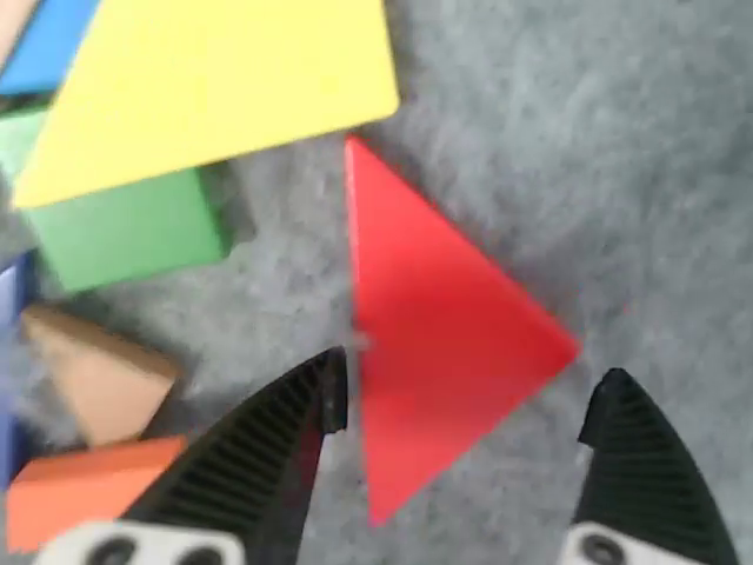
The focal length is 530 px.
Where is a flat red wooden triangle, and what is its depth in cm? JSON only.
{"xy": [442, 330], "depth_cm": 11.7}
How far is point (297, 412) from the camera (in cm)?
10.5
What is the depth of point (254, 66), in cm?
9.2
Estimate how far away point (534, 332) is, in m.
0.117
